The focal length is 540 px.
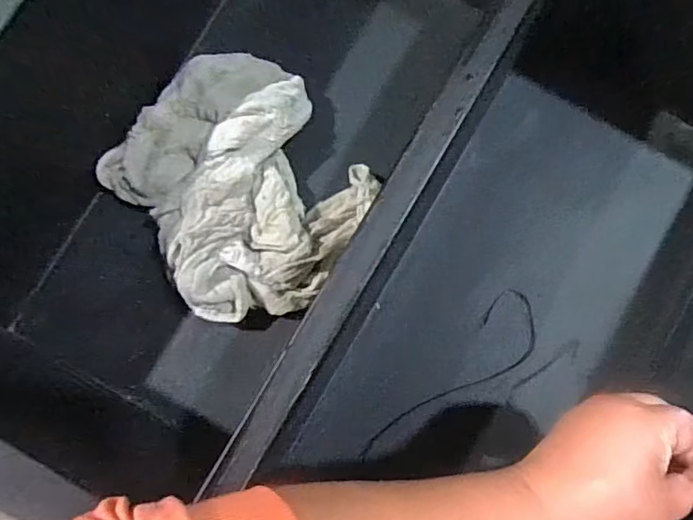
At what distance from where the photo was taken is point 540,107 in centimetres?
47.2

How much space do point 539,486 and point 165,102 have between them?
41.4 centimetres

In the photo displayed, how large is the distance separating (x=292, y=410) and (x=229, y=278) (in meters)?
0.163

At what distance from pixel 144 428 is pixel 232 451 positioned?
0.179 metres

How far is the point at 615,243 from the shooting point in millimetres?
449

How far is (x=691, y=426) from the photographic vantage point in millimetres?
275

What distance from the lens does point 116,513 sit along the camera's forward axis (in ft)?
0.705

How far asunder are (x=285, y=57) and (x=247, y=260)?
0.232 meters

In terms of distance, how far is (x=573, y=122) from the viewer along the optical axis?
46.8cm

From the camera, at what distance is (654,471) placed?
0.836ft

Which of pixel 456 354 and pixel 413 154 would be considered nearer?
pixel 413 154

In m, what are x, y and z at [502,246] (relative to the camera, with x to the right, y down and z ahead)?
(0.138, -0.011, 0.461)

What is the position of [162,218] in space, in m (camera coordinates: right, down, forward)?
(-0.144, -0.032, 0.447)

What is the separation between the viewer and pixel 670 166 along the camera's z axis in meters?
0.443

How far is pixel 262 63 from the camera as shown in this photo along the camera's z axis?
1.579 ft

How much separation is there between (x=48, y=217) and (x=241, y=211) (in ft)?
0.471

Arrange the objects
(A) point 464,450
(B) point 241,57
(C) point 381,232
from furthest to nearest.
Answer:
(B) point 241,57 > (A) point 464,450 > (C) point 381,232

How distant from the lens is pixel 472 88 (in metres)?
0.320

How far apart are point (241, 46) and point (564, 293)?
0.379 metres

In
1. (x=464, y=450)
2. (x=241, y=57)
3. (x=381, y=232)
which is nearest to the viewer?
(x=381, y=232)

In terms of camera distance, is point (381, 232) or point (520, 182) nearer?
point (381, 232)

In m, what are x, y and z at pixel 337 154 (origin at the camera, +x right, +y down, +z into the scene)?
(-0.006, -0.092, 0.479)

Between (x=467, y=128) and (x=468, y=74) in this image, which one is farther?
(x=467, y=128)
